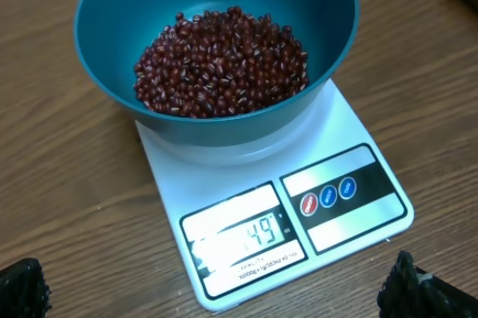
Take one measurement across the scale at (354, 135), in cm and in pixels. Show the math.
Real span ≈ 15.0 cm
Edges: (170, 221), (378, 148)
Apparent span = √((378 - 170)² + (221 - 148)²) = 220 px
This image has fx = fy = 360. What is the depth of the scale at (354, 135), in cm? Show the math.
Distance = focal length × real span / apparent span = 360 × 15.0 / 220 = 24.5 cm
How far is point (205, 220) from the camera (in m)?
0.235
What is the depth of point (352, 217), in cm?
23.2
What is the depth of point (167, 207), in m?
0.240
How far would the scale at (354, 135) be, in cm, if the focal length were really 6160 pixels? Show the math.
Distance = focal length × real span / apparent span = 6160 × 15.0 / 220 = 420.0 cm
